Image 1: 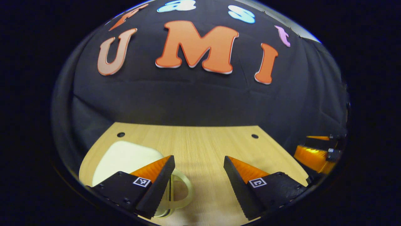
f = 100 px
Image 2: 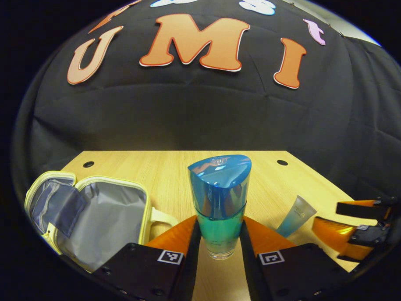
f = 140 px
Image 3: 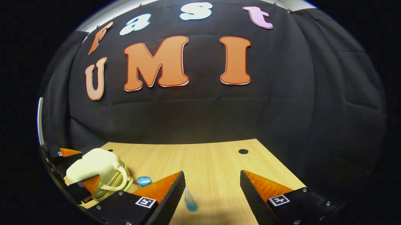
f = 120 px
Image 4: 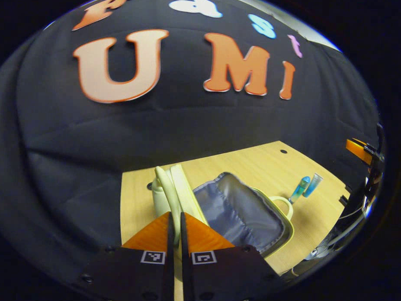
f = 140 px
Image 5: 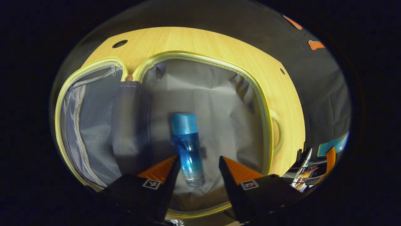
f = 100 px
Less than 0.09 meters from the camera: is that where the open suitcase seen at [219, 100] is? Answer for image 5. nope
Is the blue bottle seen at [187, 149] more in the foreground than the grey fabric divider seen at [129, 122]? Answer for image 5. nope
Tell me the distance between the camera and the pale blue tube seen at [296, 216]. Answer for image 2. 0.177 meters
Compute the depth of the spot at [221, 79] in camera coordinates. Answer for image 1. 0.453 meters
